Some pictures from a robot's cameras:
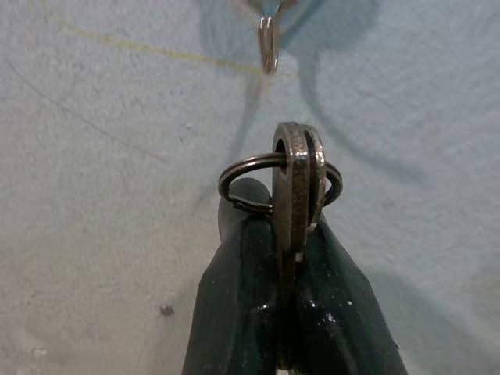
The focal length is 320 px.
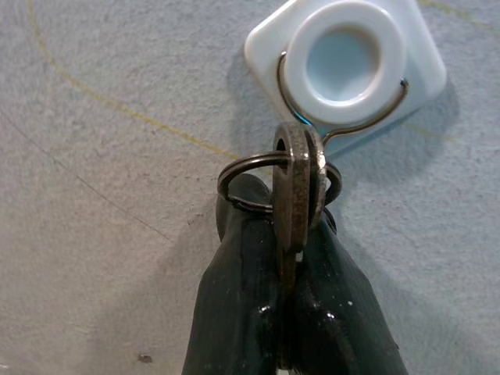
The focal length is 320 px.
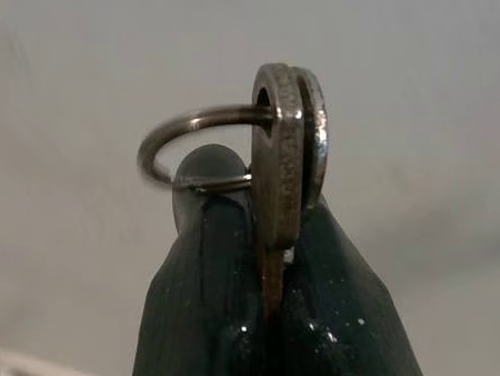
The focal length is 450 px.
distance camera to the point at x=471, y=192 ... 10 inches
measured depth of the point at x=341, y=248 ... 3 inches
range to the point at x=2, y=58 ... 9 inches
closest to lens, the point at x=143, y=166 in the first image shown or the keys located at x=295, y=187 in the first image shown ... the keys located at x=295, y=187 in the first image shown
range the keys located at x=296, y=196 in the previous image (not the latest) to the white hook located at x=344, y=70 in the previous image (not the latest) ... 2 inches
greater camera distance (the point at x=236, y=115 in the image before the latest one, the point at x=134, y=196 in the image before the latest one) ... the point at x=134, y=196 in the image before the latest one
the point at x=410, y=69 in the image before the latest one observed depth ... 3 inches
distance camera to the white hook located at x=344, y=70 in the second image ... 4 inches
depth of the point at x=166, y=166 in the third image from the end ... 6 inches
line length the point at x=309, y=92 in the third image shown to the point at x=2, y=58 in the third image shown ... 9 inches
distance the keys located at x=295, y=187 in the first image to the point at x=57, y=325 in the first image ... 8 inches
